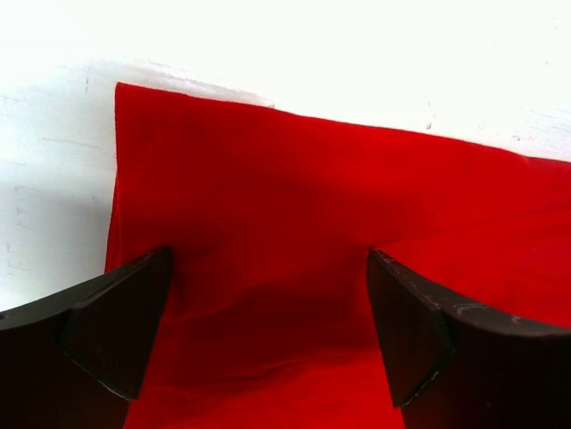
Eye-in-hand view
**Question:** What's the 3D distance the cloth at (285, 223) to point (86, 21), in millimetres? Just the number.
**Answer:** 103

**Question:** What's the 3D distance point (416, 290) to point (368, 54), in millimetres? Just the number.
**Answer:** 91

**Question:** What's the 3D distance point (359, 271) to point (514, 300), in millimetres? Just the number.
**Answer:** 82

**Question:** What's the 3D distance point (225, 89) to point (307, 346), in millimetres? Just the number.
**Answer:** 115

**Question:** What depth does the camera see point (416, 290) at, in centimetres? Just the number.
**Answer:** 9.7

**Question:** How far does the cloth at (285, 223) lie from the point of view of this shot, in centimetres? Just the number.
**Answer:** 14.6

